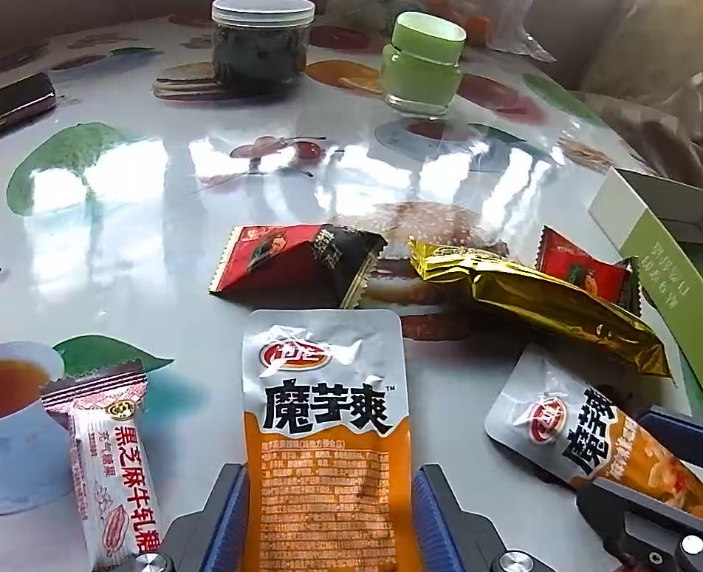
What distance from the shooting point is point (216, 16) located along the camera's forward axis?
9.98 inches

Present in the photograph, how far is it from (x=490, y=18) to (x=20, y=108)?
0.433 m

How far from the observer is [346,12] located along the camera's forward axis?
41.6 cm

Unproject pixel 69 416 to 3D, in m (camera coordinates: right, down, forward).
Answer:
(-0.079, 0.034, 0.105)

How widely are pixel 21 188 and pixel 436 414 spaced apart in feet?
0.756

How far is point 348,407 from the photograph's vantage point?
0.135 meters

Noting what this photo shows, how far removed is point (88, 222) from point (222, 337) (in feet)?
0.307

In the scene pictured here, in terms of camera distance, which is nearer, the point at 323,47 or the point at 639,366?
the point at 639,366

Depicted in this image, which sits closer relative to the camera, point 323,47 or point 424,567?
point 424,567

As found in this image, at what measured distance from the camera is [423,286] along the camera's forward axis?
186 millimetres

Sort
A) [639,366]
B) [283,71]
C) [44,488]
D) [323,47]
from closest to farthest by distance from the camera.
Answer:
[44,488]
[639,366]
[283,71]
[323,47]

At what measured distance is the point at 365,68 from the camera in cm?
34.8

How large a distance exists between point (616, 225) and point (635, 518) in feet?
0.598

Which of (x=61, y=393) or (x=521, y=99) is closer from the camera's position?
(x=61, y=393)

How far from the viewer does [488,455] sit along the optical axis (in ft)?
0.460

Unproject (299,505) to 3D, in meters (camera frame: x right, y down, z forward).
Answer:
(-0.014, 0.060, 0.114)

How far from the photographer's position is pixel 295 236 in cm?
16.6

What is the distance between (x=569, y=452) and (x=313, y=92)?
0.269m

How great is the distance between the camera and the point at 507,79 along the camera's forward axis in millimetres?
404

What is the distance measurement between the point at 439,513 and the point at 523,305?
10.2cm

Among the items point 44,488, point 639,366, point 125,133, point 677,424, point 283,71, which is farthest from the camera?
point 283,71

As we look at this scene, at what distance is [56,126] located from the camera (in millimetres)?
235

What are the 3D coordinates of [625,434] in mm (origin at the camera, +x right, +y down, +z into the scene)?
(103, 50, 140)
